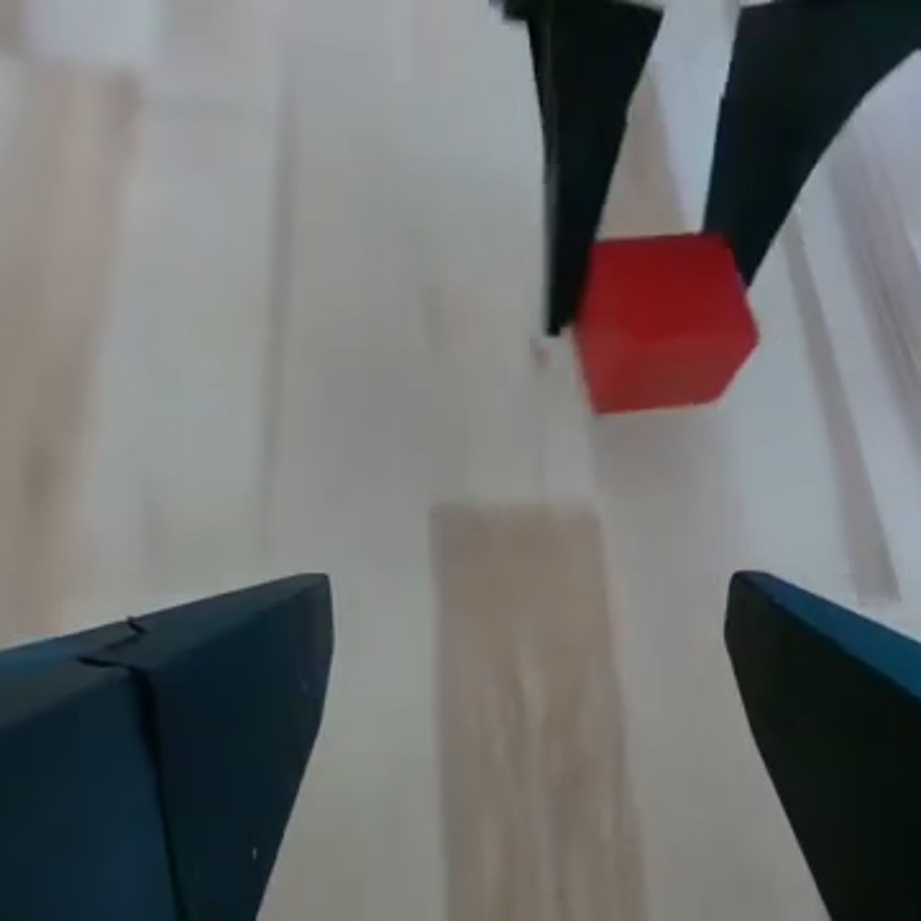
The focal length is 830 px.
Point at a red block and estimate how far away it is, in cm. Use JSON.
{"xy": [666, 333], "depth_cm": 18.2}
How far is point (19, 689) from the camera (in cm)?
5.5
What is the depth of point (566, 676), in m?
0.20
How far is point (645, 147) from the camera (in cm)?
28.8
